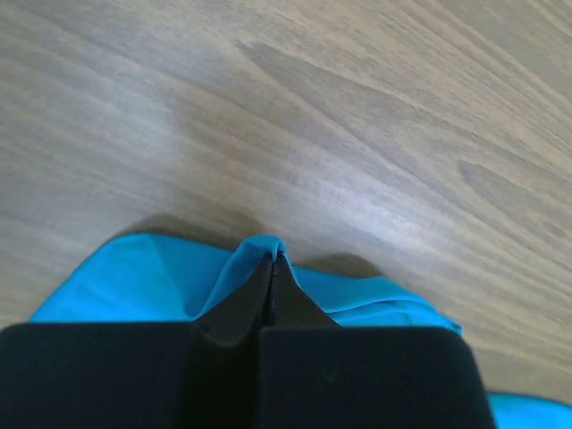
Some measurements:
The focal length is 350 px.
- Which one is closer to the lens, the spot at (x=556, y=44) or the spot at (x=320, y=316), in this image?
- The spot at (x=320, y=316)
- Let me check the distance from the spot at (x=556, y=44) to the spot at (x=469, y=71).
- 4.9 cm
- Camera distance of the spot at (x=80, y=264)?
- 15.6 cm
